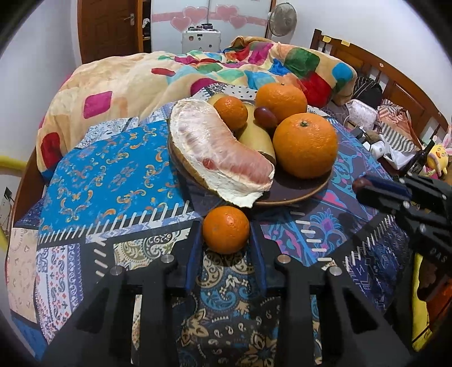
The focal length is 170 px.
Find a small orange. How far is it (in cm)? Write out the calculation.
Position in the image: (225, 226)
Opposite edges: (226, 205), (226, 254)
Apparent size = 254 - 205 = 49 px
Actual size: about 3.3 cm
Distance = focal length * actual size / apparent size = 170 * 3.3 / 49 = 11.4 cm
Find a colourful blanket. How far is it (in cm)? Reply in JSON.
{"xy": [112, 88], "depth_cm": 35.9}
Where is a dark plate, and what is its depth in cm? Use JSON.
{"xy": [288, 189], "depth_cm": 15.2}
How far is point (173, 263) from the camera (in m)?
0.07
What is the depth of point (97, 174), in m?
0.16
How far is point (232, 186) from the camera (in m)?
0.12
